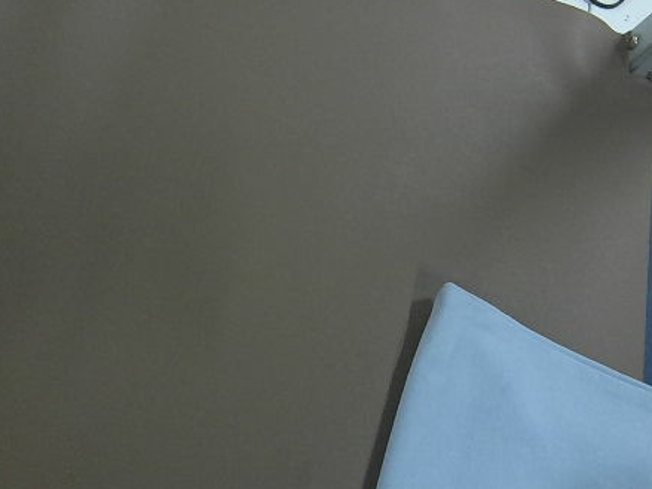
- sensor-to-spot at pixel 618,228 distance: 15.4 inches
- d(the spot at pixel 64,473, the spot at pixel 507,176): 10.3 inches
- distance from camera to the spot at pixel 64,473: 10.4 inches
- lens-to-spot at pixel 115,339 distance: 11.3 inches
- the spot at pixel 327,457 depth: 11.7 inches
